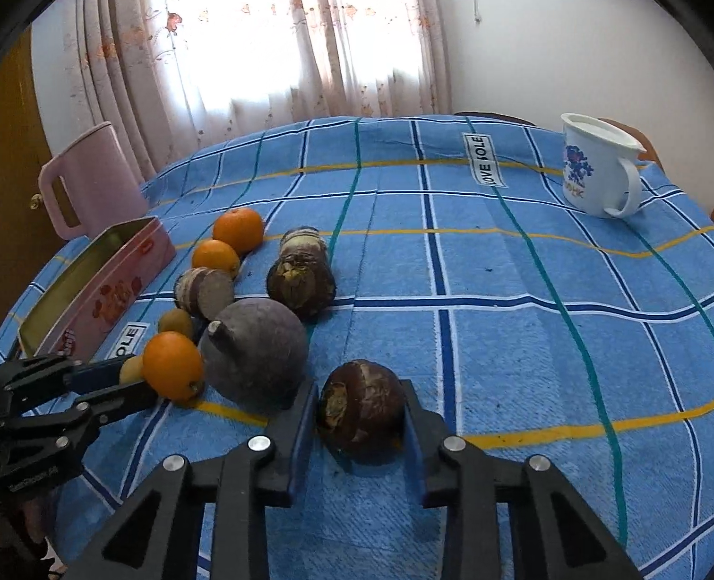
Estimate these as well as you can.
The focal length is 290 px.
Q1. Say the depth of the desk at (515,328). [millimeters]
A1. 136 millimeters

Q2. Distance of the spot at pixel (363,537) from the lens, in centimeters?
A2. 7.6 centimeters

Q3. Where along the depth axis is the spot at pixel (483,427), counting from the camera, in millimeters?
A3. 102 millimeters

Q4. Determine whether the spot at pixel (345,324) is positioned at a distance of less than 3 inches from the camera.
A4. Nope

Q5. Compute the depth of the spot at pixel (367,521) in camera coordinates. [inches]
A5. 3.2 inches

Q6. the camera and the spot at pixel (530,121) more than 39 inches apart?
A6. Yep

